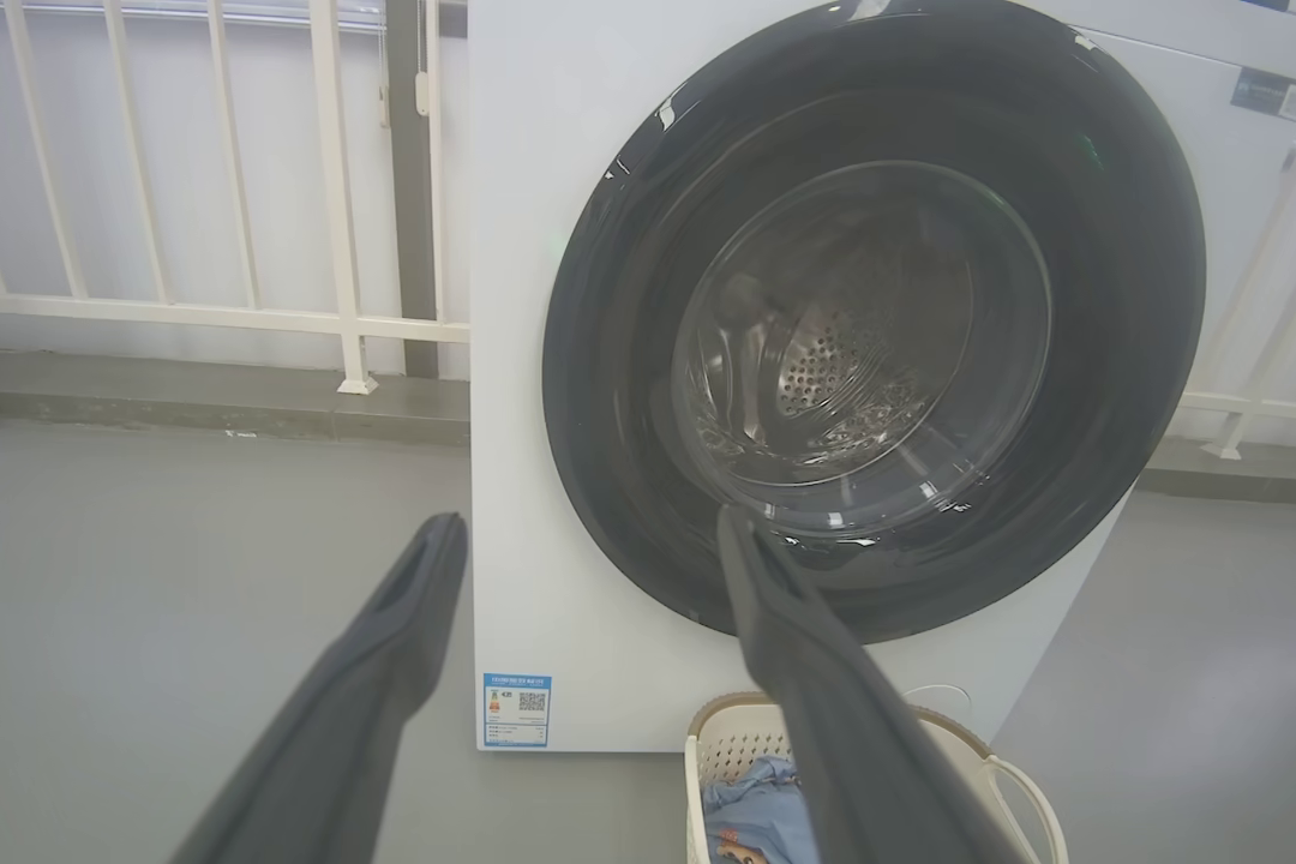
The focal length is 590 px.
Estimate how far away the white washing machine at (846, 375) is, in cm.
43.7
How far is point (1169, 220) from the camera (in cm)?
37.6
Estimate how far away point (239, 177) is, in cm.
114.9
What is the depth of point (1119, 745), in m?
0.732
